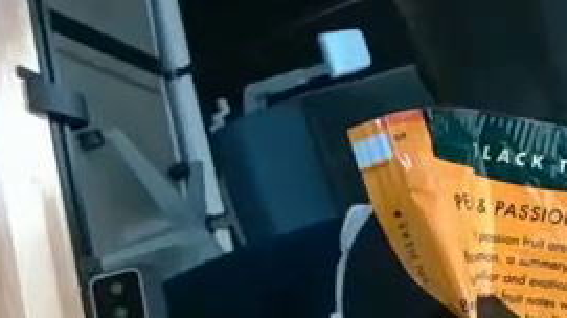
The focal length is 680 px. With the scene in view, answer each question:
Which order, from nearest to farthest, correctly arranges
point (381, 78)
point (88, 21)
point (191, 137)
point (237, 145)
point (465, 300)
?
1. point (465, 300)
2. point (237, 145)
3. point (381, 78)
4. point (88, 21)
5. point (191, 137)

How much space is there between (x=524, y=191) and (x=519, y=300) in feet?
0.058

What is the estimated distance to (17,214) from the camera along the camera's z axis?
515 mm

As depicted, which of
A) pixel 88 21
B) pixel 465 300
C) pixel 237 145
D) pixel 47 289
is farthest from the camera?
pixel 88 21

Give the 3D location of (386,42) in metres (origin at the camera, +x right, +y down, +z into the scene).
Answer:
(0.340, -0.379, 2.234)

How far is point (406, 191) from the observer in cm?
10.5

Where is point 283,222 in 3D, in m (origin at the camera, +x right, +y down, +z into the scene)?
(0.005, 0.151, 1.609)

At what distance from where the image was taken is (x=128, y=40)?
2.339 meters

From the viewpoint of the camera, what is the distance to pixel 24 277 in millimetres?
499

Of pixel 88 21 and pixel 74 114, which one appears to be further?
pixel 88 21

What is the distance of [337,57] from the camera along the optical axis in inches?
63.03

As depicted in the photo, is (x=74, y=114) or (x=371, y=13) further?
(x=371, y=13)

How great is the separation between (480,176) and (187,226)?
1.923 meters

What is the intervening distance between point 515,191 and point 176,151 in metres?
2.288

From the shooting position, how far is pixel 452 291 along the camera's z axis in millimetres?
100

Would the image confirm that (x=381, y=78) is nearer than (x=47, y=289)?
No

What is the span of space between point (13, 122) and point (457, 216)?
1.616 feet

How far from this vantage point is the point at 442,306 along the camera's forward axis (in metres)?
0.096

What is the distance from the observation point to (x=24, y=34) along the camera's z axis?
58.7 cm

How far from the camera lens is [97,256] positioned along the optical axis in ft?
1.866

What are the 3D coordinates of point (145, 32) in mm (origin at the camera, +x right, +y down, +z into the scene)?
(-449, -421, 2450)

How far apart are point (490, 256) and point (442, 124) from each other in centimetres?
2.3

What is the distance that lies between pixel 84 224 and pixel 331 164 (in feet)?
4.345
